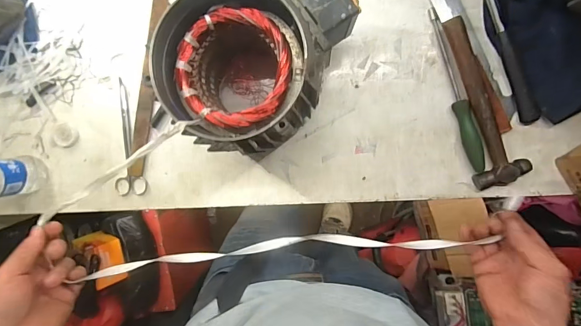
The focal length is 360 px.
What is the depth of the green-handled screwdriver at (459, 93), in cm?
51.3
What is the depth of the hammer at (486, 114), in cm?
50.4
